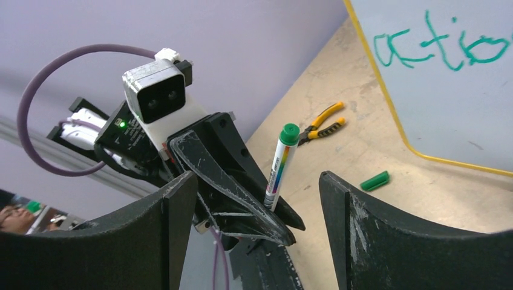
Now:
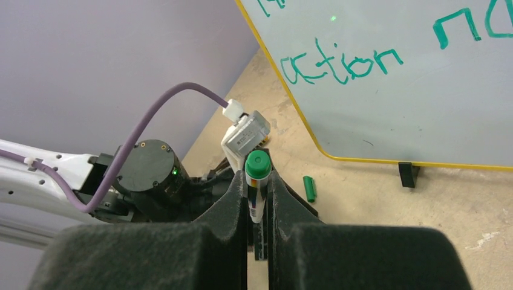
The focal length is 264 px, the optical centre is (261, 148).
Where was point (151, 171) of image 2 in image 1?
moved
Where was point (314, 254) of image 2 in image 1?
on the gripper
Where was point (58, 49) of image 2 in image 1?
[152, 20]
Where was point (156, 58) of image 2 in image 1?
[237, 29]
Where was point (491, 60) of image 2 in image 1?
out of view
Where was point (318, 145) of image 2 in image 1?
[405, 139]
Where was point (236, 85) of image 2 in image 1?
[315, 61]
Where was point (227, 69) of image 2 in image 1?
[307, 42]
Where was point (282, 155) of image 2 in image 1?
[359, 143]
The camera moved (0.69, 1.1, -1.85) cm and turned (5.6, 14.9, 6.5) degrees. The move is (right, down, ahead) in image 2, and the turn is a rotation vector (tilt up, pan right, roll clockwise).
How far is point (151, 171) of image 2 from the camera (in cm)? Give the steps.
In image 1: it moved, so can't triangulate
Estimated depth ≈ 24.3 cm
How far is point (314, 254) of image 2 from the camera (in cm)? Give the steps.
In image 1: it moves with the camera, so can't triangulate
Estimated depth ≈ 3.7 cm
